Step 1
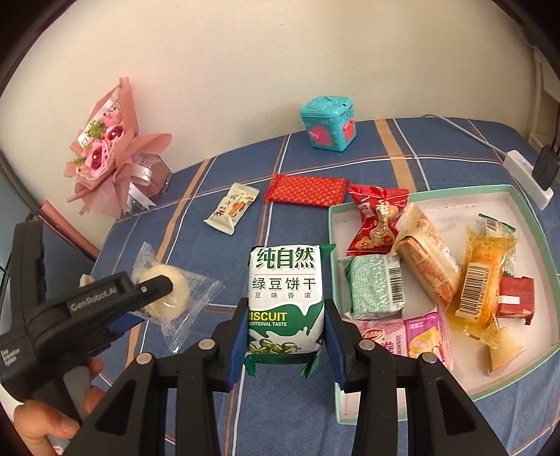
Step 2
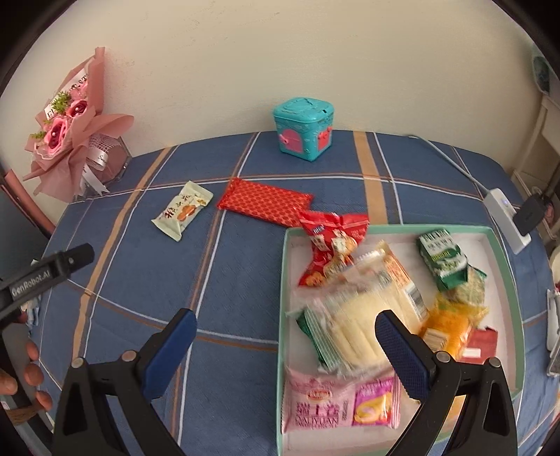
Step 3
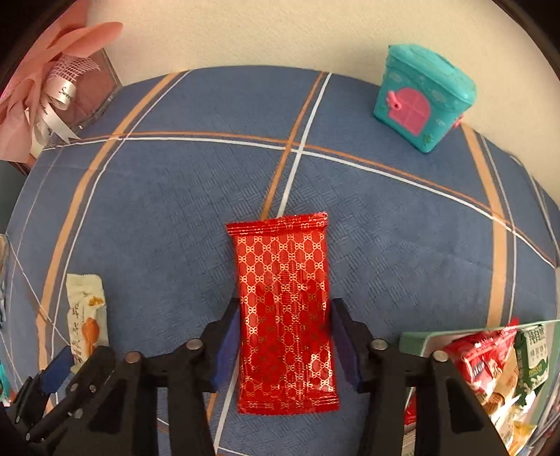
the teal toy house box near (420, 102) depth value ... 0.12 metres.
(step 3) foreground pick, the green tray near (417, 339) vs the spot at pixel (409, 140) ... The green tray near (417, 339).
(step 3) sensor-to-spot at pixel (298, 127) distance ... 0.16 metres.
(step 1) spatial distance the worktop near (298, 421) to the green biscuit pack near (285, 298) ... 0.16 metres.
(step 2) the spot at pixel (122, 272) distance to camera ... 0.26 metres.
